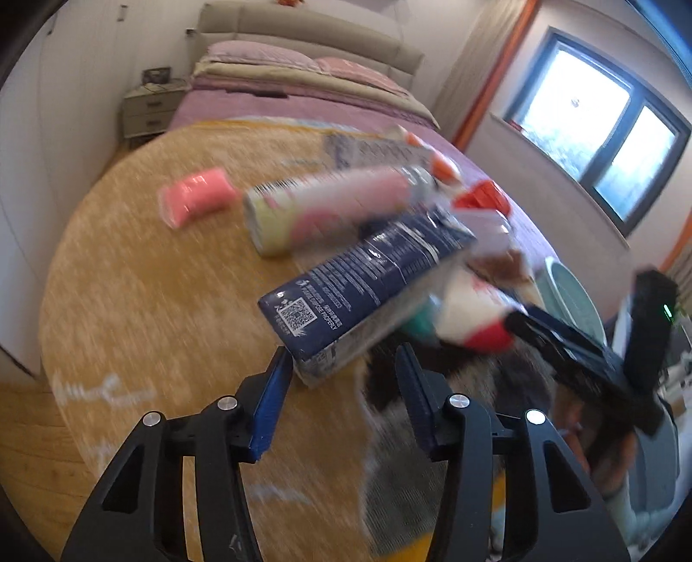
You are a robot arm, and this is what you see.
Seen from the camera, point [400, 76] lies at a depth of 1.791 m.
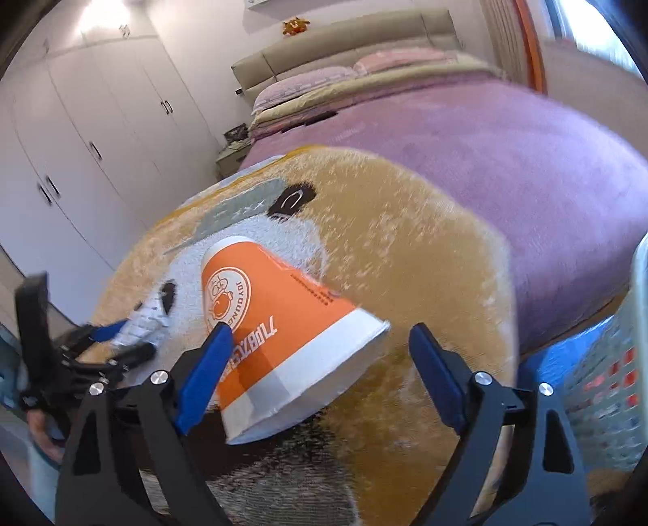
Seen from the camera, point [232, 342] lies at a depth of 0.105 m.
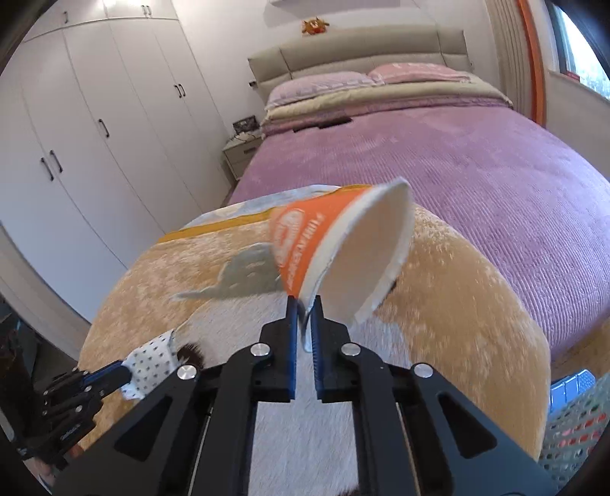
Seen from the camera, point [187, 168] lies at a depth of 1.463 m.
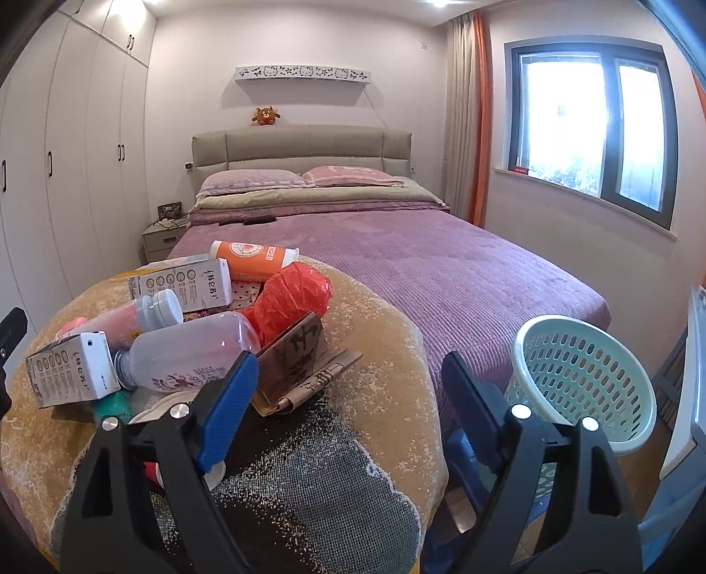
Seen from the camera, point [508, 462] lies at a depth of 0.051 m.
